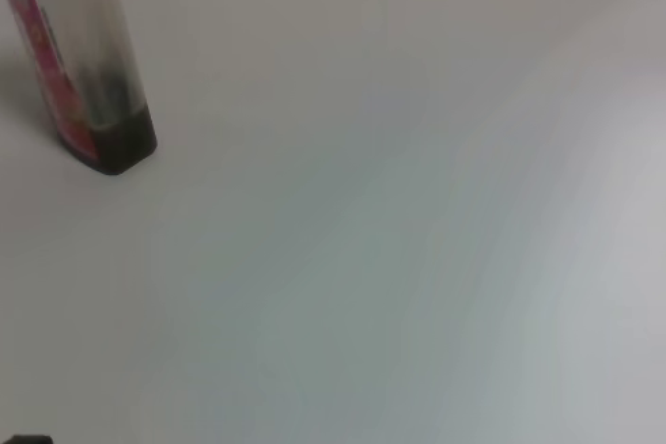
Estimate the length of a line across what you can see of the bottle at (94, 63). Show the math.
True size ~ 5.3 cm
Opposite edges: (37, 78), (132, 54)
Apparent size = sqrt((132 - 37)**2 + (78 - 54)**2) = 98 px
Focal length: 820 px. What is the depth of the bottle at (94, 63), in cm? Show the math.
Distance from the camera = focal length * true size / apparent size = 820 * 5.3 / 98 = 44.3 cm
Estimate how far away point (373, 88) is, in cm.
51.9
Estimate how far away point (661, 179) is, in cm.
46.9
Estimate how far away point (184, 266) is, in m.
0.42
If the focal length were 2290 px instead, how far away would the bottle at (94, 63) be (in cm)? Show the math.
Distance from the camera = focal length * true size / apparent size = 2290 * 5.3 / 98 = 123.8 cm
